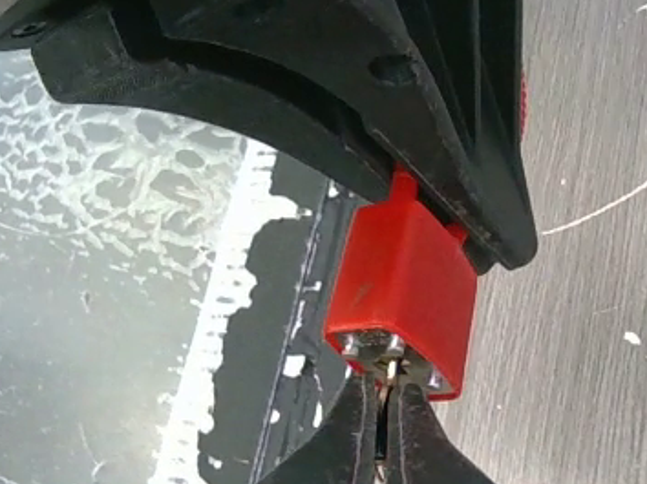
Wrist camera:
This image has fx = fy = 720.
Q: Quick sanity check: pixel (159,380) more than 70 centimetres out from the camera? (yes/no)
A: no
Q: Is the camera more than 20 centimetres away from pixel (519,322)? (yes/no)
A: yes
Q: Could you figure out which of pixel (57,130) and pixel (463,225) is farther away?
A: pixel (57,130)
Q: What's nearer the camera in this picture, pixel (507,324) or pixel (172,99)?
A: pixel (172,99)
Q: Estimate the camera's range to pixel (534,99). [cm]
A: 40.3 centimetres
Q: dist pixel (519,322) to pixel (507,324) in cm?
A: 0.7 centimetres
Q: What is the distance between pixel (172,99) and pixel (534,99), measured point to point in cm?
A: 31.3 centimetres
